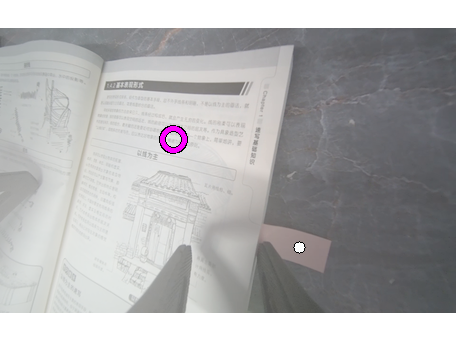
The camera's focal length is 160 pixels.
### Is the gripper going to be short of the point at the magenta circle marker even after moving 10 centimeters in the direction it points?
nope

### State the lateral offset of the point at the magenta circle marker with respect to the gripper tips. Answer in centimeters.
4.1 centimeters to the left

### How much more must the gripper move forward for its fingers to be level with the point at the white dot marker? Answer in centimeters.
0.8 centimeters

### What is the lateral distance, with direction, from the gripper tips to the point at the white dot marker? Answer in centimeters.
4.8 centimeters to the right

